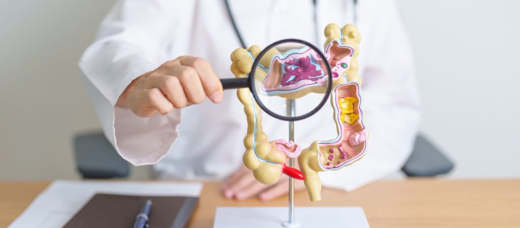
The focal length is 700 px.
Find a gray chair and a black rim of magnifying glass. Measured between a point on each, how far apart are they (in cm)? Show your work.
Gray chair: pixel (115, 165), depth ≈ 109.9 cm
Black rim of magnifying glass: pixel (285, 117), depth ≈ 76.4 cm
Offset across the image ≈ 26.5 cm
Depth offset = 109.9 - 76.4 = 33.5 cm
Total distance = sqrt(offset across the image^2 + depth offset^2) = sqrt(26.5^2 + 33.5^2) = 42.7 cm
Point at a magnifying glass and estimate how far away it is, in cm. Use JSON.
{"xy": [288, 79], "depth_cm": 78.2}
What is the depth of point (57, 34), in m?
1.42
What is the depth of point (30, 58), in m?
1.44
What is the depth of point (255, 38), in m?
1.14
